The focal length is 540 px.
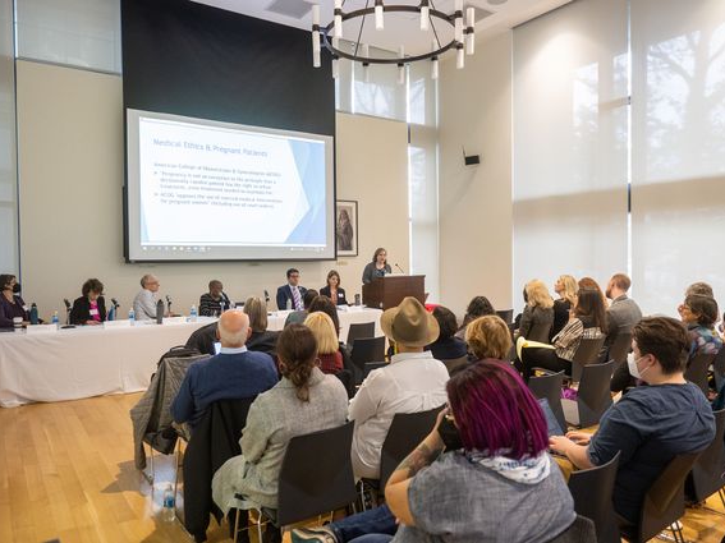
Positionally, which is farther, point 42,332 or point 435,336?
point 42,332

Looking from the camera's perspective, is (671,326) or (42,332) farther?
(42,332)

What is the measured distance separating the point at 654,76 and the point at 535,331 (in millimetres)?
4605

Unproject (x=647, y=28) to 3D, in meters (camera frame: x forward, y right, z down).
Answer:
(7.42, 3.90, -3.32)

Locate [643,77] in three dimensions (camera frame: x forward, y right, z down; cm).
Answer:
(752, 390, -269)

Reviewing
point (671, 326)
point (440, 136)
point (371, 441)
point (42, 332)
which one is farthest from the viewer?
point (440, 136)

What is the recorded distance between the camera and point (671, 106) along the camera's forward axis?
7201 millimetres

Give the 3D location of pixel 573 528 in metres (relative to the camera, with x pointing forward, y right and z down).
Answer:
(1.27, 0.49, 0.60)

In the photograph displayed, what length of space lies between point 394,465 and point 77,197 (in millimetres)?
6487

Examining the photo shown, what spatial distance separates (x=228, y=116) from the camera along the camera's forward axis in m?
8.11

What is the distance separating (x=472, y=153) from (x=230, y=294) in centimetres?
510

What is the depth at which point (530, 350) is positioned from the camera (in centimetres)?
468

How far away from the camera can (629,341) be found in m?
4.77

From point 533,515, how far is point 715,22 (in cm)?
770

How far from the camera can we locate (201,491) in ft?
8.35

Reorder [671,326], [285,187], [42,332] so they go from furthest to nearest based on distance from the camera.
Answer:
[285,187]
[42,332]
[671,326]

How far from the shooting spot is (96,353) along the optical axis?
5.42 metres

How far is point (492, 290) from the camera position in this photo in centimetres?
975

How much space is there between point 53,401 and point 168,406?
2854 millimetres

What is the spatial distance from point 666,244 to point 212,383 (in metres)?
6.83

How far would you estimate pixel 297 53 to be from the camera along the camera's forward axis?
8772 mm

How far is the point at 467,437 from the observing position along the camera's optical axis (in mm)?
1208
